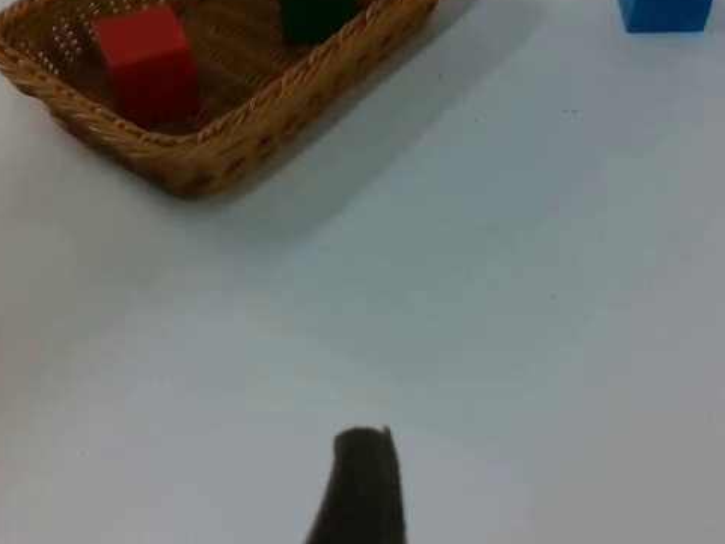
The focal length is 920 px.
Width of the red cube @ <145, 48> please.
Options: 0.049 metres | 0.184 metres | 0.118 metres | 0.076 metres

0.049 metres

